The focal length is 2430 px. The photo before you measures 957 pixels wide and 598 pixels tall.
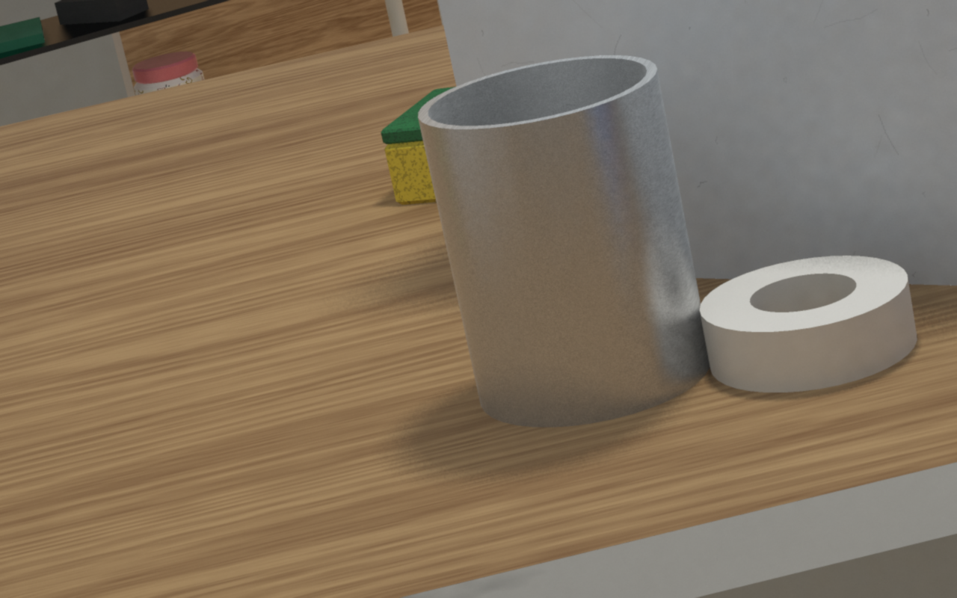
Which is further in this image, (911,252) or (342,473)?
(911,252)

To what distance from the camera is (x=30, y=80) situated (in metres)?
3.02

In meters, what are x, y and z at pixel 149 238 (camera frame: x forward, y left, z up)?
(1.008, 0.137, 0.025)

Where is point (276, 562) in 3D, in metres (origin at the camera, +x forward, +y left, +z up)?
(0.661, 0.055, -0.072)

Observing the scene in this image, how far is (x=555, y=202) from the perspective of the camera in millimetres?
690

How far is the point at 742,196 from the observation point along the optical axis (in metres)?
0.79

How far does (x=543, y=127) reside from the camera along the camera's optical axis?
0.68m

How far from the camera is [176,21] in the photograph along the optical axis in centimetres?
321.1

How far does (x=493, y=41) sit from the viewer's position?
829mm

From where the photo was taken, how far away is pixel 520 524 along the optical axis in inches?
25.68

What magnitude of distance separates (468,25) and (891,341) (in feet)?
0.68

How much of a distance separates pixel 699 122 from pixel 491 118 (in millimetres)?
81

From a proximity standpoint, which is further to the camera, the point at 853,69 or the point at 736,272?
the point at 736,272

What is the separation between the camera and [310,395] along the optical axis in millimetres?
784

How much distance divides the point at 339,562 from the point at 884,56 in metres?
0.23

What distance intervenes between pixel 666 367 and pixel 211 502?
0.14 metres

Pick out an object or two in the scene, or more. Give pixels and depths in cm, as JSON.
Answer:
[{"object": "mug", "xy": [567, 240], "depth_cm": 69.3}]

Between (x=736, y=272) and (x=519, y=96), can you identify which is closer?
(x=519, y=96)
